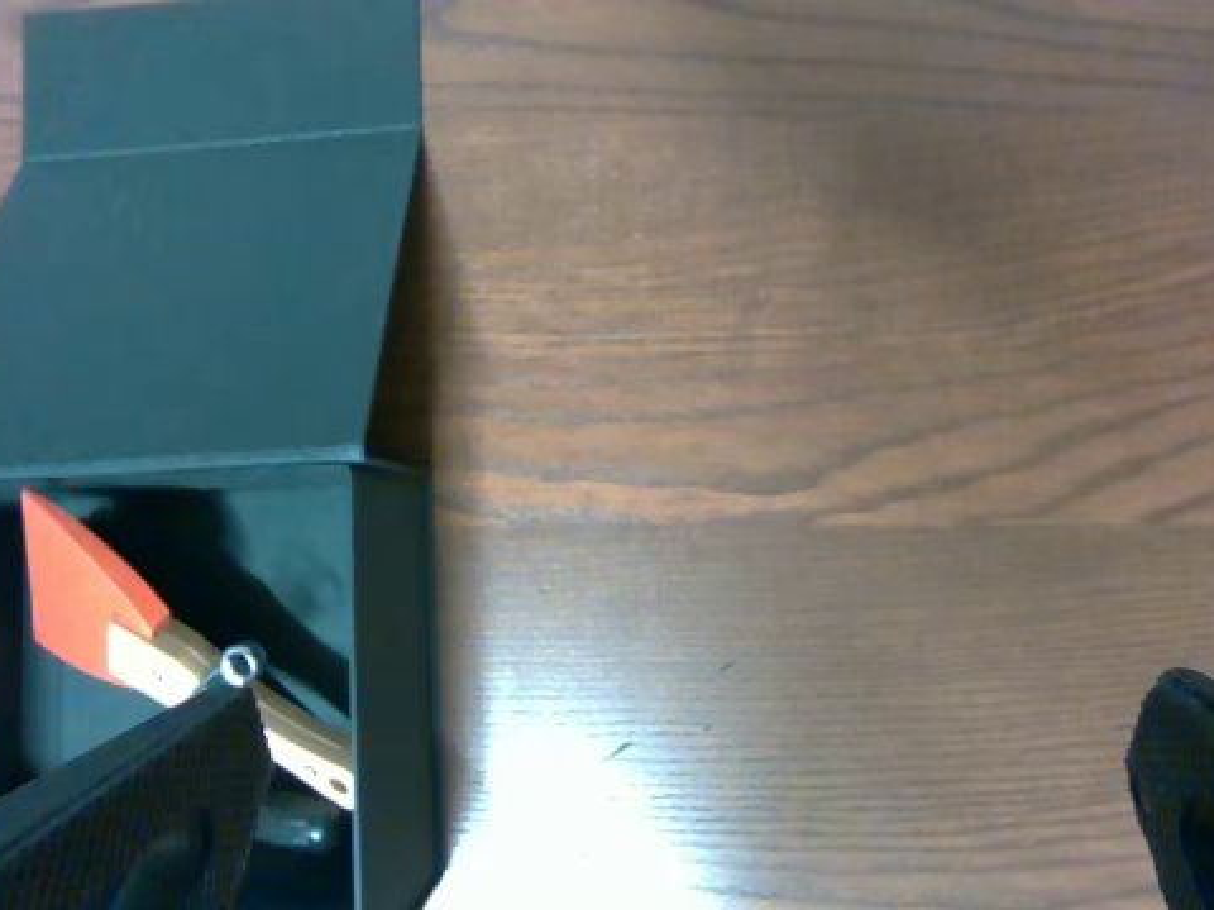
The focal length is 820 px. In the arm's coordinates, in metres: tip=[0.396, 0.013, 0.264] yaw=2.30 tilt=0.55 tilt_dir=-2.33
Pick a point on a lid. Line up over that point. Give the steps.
Lid: at (158, 332)
Spot straight below the gripper: (679, 605)
Offset right in the image ≈ -0.212 m
Offset up in the image ≈ 0.111 m
Image right, in the arm's axes = (cos(yaw), sin(yaw)) = (cos(2.30), sin(2.30)) = (-0.666, 0.746)
Image up, in the arm's axes = (-sin(yaw), cos(yaw)) = (-0.746, -0.666)
Move = offset right * image right + offset up * image up = -0.212 * (-0.666, 0.746) + 0.111 * (-0.746, -0.666) = (0.058, -0.232) m
Target = tip + move = (0.396, 0.013) + (0.058, -0.232) = (0.454, -0.219) m
Distance to move = sqrt(0.058^2 + (-0.232)^2) = 0.239 m
Lined up already (within 0.02 m)? 0.239 >= 0.02, so no
